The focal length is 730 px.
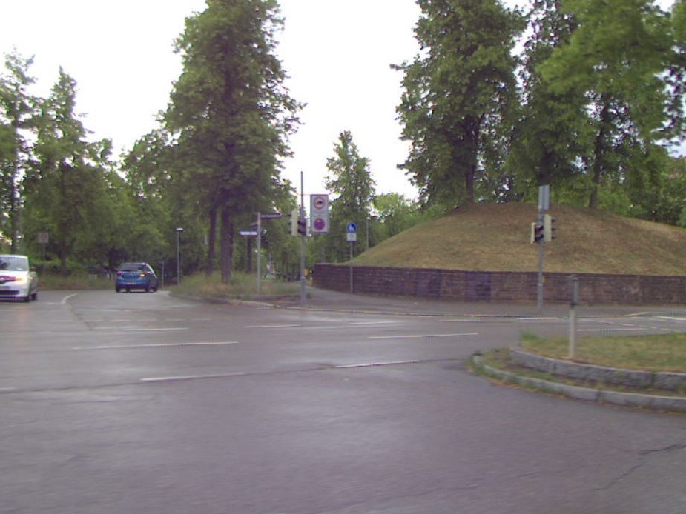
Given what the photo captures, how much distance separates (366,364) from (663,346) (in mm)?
4293

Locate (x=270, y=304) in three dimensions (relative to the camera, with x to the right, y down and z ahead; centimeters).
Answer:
(-242, 149, 2390)

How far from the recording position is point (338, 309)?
21625 mm

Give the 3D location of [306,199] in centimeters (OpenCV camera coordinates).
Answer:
(-121, -180, 2392)

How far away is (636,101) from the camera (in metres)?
11.9

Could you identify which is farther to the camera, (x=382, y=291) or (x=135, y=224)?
(x=135, y=224)

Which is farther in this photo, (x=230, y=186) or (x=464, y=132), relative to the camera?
(x=464, y=132)

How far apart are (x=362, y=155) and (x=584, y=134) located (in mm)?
43686

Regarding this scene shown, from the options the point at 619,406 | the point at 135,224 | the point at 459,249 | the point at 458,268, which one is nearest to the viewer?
the point at 619,406

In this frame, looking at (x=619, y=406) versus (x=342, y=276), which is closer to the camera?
(x=619, y=406)

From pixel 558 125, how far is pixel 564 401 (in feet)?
98.0

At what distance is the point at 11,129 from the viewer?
33.3m

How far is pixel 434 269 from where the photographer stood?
2860 centimetres

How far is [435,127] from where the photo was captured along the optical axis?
127 ft

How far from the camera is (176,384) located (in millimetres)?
8039

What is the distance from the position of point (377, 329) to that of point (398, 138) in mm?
26703

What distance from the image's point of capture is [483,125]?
144 ft

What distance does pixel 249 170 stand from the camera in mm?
27207

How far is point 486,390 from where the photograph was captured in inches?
338

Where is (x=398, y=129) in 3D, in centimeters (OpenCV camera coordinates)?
(306, -684, 4149)

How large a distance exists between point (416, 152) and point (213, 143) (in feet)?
43.0

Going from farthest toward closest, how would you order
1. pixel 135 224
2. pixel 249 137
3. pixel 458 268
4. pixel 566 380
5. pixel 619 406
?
pixel 135 224, pixel 458 268, pixel 249 137, pixel 566 380, pixel 619 406

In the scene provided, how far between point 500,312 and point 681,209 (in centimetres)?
3620
